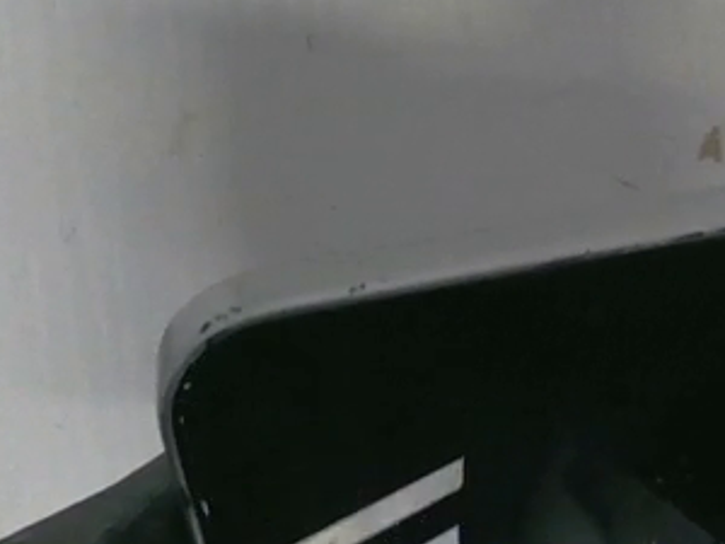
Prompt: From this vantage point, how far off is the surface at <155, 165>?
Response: 16.6 centimetres

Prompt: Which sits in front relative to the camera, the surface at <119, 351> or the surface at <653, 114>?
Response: the surface at <653, 114>

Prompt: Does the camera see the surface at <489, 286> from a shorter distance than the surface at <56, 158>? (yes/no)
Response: yes

